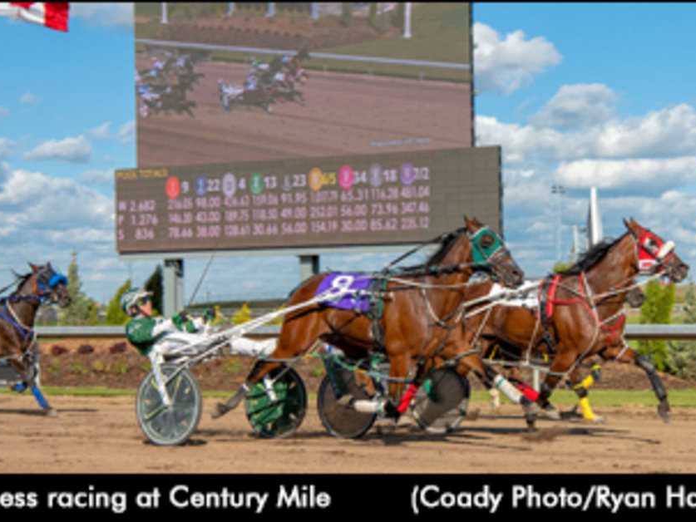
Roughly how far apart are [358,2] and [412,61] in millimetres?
3622

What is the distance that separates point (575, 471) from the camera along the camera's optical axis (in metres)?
7.36

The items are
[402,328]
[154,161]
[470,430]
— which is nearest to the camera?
[402,328]

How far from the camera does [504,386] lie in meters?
8.86

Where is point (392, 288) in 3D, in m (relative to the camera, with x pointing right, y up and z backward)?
(0.44, -0.26, -8.94)

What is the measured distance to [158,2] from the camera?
3145cm

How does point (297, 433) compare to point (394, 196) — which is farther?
point (394, 196)

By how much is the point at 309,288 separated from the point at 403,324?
1.13 metres

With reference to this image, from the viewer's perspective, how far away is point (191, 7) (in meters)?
31.3

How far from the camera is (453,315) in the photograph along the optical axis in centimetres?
885

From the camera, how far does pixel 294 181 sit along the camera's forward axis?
85.3 ft

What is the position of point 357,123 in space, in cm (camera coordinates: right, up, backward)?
(28, 426, -2823)

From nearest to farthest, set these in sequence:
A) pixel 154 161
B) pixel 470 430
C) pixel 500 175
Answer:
pixel 470 430, pixel 500 175, pixel 154 161

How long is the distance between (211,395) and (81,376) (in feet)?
17.3

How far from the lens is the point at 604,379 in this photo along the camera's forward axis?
58.4 ft

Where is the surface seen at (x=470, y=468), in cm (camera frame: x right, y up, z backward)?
(101, -172, -757)

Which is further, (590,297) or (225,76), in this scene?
(225,76)

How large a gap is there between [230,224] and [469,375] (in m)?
11.0

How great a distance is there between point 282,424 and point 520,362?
9.92 ft

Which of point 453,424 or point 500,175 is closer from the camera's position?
point 453,424

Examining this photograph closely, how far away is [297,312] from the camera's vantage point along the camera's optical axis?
919 cm

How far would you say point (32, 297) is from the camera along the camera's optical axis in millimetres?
12826

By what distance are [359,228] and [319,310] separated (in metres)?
16.3
